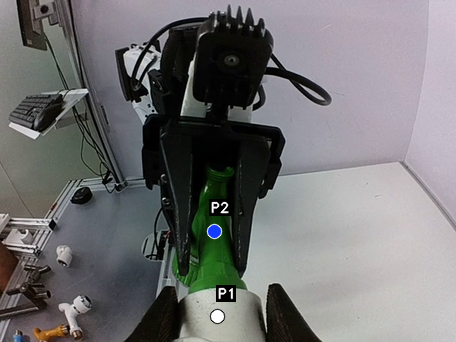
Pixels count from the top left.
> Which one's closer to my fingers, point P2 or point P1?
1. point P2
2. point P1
2. point P1
